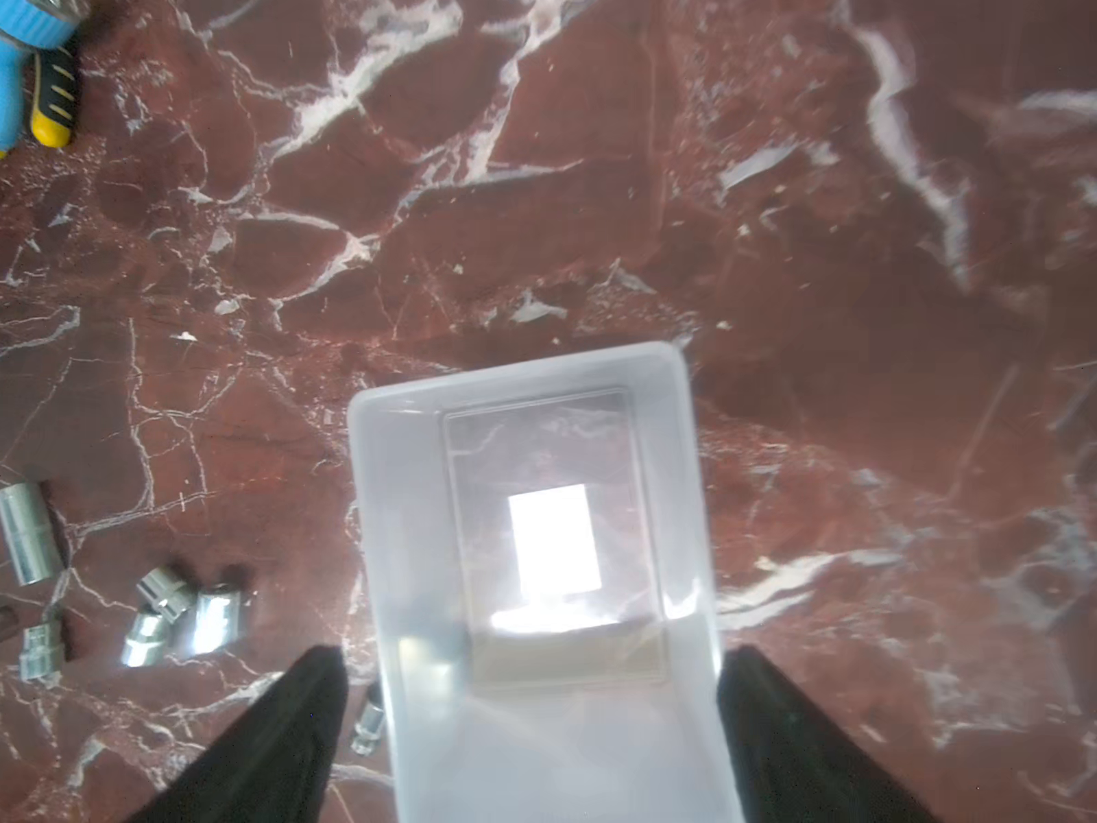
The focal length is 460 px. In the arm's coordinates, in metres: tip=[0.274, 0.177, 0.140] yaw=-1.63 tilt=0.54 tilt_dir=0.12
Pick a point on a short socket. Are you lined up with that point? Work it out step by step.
Short socket: at (163, 587)
Going straight down, the gripper lands at: (558, 542)
Gap right in the image ~ -0.194 m
Gap up in the image ~ -0.025 m
Image right, in the arm's axes = (cos(yaw), sin(yaw)) = (cos(-1.63), sin(-1.63)) = (-0.059, -0.998)
Image up, in the arm's axes = (-sin(yaw), cos(yaw)) = (0.998, -0.059)
Move = gap right * image right + gap up * image up = -0.194 * (-0.059, -0.998) + (-0.025) * (0.998, -0.059) = (-0.014, 0.195) m
Goal = tip + move = (0.274, 0.177) + (-0.014, 0.195) = (0.260, 0.372) m
Distance to move = sqrt((-0.014)**2 + 0.195**2) = 0.196 m
Lined up (within 0.02 m)? 0.196 >= 0.02, so no
